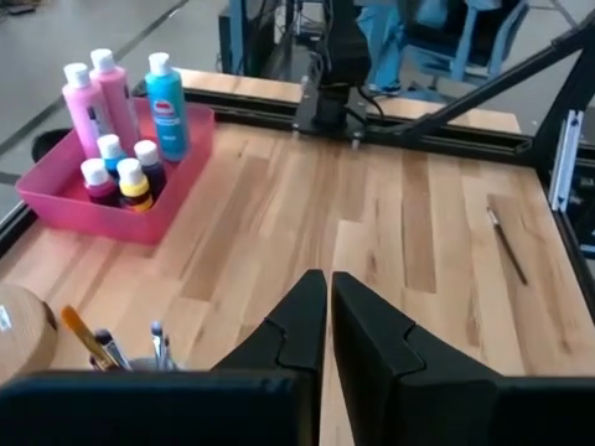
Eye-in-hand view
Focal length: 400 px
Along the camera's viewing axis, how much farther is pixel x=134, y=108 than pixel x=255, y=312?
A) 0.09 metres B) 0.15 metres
B)
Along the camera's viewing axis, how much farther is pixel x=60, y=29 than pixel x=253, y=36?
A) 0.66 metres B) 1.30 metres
B)
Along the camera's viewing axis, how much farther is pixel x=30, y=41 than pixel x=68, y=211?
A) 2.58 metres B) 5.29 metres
A)
